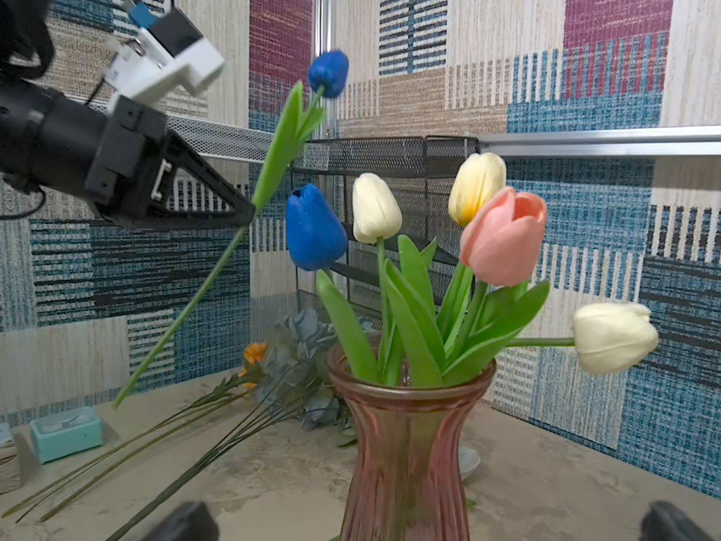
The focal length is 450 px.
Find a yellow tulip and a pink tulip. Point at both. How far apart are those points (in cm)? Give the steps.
Yellow tulip: at (480, 179), depth ≈ 26.8 cm
Pink tulip: at (502, 238), depth ≈ 18.0 cm
Difference in the image plane ≈ 4.0 cm
Depth difference = 26.8 - 18.0 = 8.8 cm
Total distance = √(difference in the image plane² + depth difference²) = √(4.0² + 8.8²) = 9.7 cm
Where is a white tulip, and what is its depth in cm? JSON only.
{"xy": [616, 337], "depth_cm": 22.8}
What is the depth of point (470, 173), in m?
0.272
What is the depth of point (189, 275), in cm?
78.5
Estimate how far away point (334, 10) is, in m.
0.889
